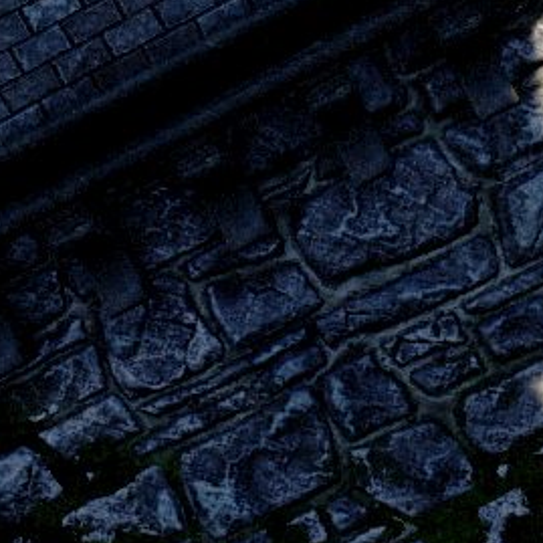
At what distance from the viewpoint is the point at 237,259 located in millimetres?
5034

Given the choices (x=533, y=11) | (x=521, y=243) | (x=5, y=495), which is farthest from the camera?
(x=5, y=495)

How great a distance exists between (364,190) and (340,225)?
0.31 m

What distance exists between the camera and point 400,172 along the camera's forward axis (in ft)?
15.2

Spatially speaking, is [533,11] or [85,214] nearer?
[533,11]

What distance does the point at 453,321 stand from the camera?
4.86 meters

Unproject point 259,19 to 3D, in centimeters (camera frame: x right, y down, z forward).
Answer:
(-8, -160, 398)

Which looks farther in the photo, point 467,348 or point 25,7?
point 467,348

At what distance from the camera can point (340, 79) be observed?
4.19m

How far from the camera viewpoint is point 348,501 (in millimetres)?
5397

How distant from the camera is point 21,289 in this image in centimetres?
540

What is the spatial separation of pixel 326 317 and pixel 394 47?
2.08 meters

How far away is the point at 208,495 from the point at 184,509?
22 centimetres

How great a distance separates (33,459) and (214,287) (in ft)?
6.27

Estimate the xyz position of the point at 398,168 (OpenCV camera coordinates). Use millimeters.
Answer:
(936, -756, 4624)

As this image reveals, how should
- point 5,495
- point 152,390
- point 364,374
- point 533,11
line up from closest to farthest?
1. point 533,11
2. point 364,374
3. point 152,390
4. point 5,495

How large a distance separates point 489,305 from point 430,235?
2.31 ft

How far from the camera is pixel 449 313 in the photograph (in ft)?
15.9

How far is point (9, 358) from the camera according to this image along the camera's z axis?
5329 millimetres

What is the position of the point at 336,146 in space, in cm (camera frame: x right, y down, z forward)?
(47, -90, 454)

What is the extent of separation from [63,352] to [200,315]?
1055mm

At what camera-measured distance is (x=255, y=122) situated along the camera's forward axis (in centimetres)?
473

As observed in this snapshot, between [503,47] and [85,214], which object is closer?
[503,47]
